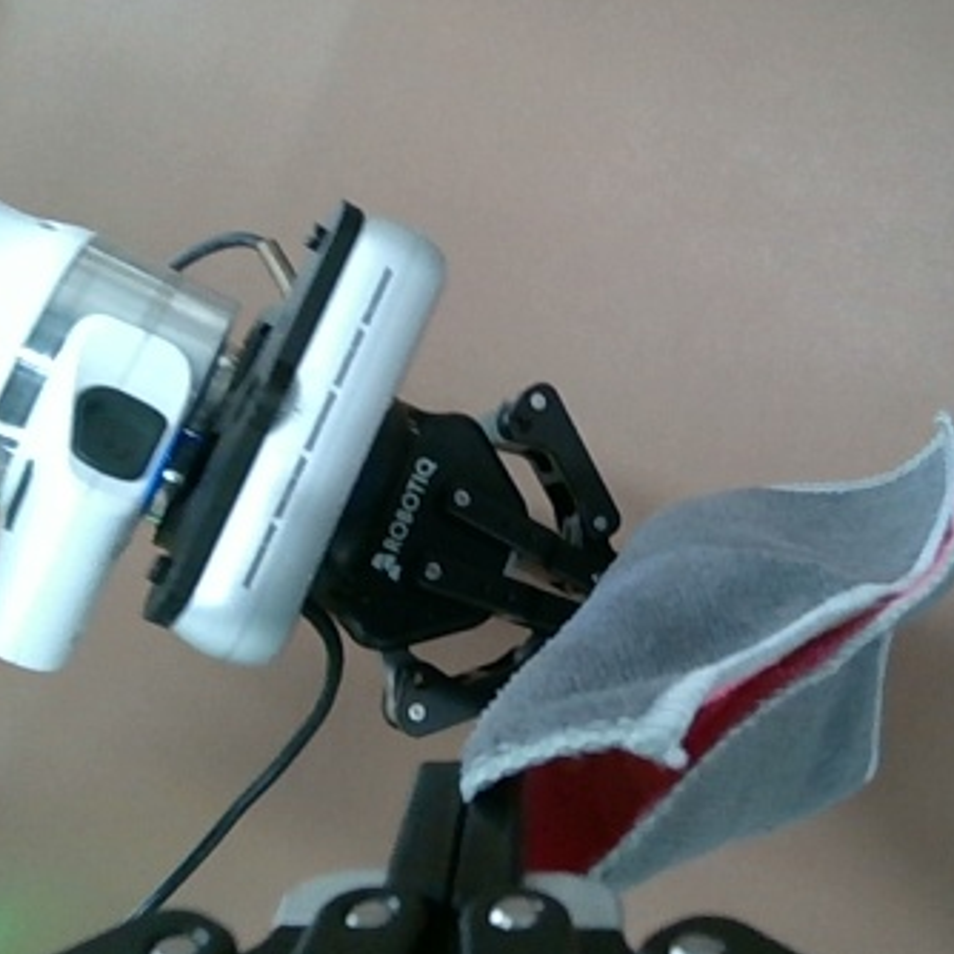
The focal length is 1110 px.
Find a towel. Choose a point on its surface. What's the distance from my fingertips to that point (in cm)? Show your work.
Where the fingertips would meet: at (477, 832), depth ≈ 16.4 cm
Towel: at (698, 712), depth ≈ 16.0 cm
Forward = object depth − fingertip depth = 16.0 − 16.4 = -0.4 cm
Right of the fingertips ≈ 3.2 cm
Down from the fingertips ≈ -1.9 cm
Total distance = √(forward² + right² + down²) = √((-0.4)² + 3.2² + (-1.9)²) = 3.7 cm
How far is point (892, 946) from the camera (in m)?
0.525
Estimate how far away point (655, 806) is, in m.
0.160
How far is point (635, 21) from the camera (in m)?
0.600
